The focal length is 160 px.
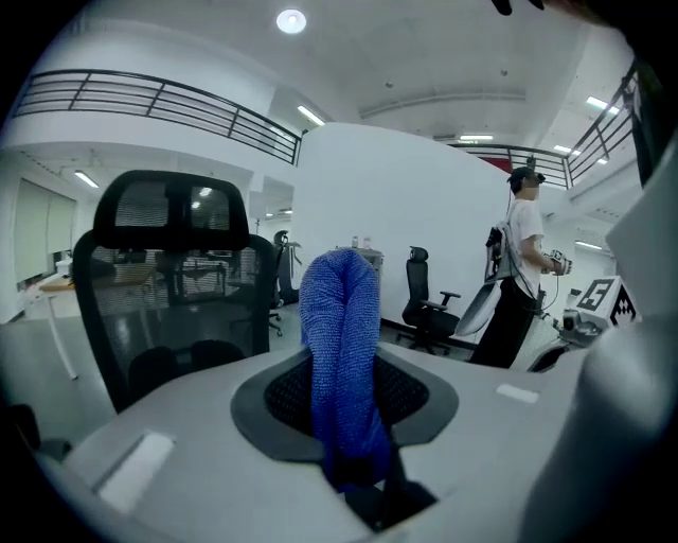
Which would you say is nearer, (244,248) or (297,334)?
(244,248)

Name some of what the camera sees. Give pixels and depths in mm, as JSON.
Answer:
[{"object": "cloth", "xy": [341, 350], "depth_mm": 89}]

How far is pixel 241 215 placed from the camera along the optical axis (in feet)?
1.049

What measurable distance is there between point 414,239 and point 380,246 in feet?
1.501

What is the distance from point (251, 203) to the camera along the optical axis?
2028mm

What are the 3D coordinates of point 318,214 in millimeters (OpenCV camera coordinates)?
(-393, -909, 2727)

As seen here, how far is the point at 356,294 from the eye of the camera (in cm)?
10.2

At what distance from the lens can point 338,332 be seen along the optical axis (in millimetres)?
94

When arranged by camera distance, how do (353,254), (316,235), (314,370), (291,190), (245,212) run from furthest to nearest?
(291,190) → (316,235) → (245,212) → (353,254) → (314,370)

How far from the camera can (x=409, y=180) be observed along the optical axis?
72.57 inches

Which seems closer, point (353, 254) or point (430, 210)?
point (353, 254)

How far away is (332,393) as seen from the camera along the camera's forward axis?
3.20 inches

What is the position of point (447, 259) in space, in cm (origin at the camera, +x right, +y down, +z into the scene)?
(125.1, -8.1, 166.8)

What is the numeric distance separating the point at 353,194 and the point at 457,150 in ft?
5.095

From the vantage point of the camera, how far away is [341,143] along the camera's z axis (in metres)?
2.385

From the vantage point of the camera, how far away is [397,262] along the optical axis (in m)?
2.009

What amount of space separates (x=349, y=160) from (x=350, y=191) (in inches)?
22.01

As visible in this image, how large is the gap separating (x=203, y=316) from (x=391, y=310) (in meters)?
2.130
